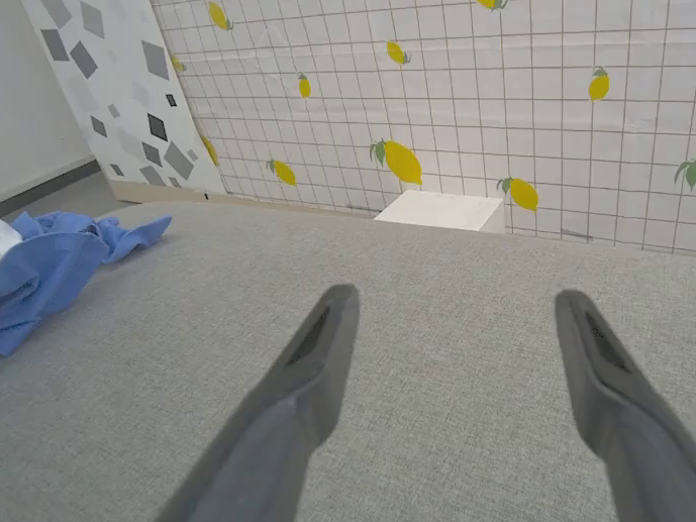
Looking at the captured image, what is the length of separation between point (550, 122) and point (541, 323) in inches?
23.97

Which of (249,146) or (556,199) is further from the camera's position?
(249,146)

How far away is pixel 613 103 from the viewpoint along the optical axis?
0.713m

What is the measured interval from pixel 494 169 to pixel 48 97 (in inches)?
69.68

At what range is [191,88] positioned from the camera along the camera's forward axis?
49.59 inches

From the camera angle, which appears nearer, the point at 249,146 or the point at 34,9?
the point at 249,146

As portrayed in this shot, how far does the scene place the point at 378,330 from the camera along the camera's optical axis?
0.319 meters

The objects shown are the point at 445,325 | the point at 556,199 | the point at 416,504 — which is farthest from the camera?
the point at 556,199

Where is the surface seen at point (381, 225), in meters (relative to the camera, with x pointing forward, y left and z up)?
(0.463, -0.032, 0.033)

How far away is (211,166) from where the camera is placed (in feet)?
4.546

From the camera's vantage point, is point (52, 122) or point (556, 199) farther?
point (52, 122)

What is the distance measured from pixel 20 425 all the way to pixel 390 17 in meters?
0.792

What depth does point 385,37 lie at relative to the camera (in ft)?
2.911

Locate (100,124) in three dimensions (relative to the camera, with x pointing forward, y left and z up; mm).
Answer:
(1578, 706, 397)

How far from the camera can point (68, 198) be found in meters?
1.951

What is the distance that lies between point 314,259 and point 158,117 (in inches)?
44.93

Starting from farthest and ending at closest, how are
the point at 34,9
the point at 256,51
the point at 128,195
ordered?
1. the point at 128,195
2. the point at 34,9
3. the point at 256,51

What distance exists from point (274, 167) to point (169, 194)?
48.8 cm

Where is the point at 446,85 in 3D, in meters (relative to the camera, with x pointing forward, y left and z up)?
(0.866, -0.176, 0.313)

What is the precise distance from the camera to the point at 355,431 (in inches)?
10.10

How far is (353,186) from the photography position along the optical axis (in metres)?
1.133

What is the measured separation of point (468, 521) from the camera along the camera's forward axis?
0.661 feet
